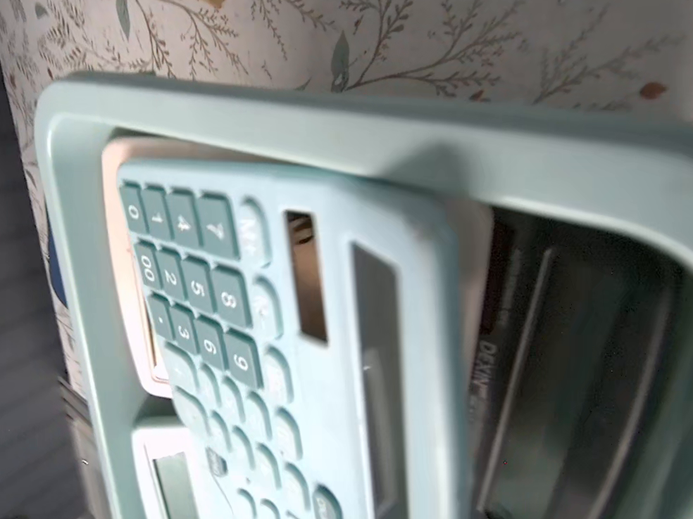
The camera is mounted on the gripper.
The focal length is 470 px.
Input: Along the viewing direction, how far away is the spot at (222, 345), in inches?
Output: About 6.6 inches.
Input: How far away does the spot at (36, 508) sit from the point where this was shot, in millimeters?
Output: About 656 millimeters.
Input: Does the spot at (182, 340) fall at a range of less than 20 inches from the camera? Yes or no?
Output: Yes.
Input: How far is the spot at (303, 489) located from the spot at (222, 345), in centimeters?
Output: About 5.8 centimeters.
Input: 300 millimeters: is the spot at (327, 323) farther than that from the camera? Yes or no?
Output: No.
